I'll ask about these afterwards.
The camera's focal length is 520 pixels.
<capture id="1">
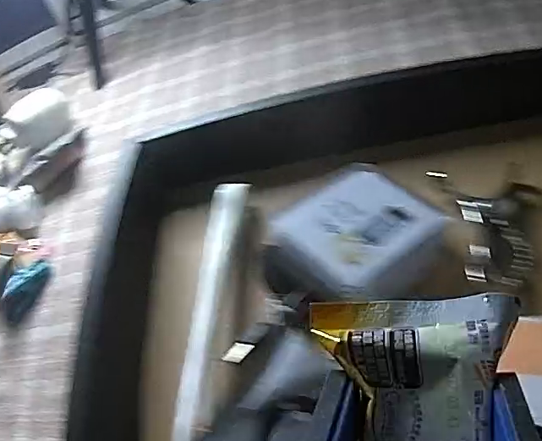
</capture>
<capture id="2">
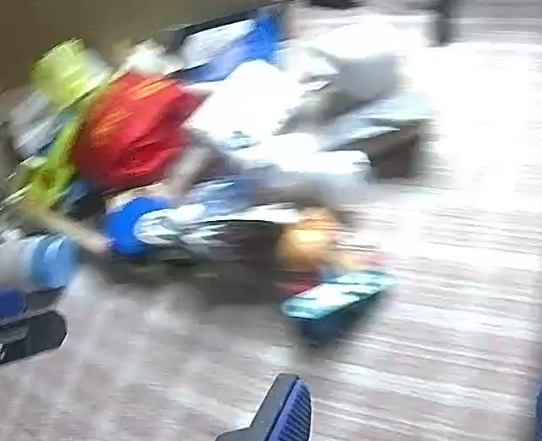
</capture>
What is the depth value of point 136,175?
The picture puts point 136,175 at a depth of 38.2 centimeters.
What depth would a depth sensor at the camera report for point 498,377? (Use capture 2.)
Judging by eye, point 498,377 is 21.8 centimeters from the camera.
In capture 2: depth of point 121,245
The z-distance from the camera to point 121,245 is 34.9 centimeters.
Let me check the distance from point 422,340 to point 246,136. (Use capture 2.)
The 3D distance between point 422,340 and point 246,136 comes to 18.7 centimeters.
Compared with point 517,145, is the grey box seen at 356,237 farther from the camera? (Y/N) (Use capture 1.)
N.
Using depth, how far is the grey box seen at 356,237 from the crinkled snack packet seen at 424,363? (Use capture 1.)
The vector from the grey box seen at 356,237 to the crinkled snack packet seen at 424,363 has a length of 14.0 centimeters.
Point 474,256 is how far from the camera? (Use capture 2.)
From where the picture was taken, point 474,256 is about 26.2 centimeters away.
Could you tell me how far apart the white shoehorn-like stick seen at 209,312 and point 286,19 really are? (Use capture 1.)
A string stretched from the white shoehorn-like stick seen at 209,312 to point 286,19 would measure 32.0 centimeters.
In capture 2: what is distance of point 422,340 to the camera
Relative to the camera, point 422,340 sits at a depth of 24.6 centimeters.
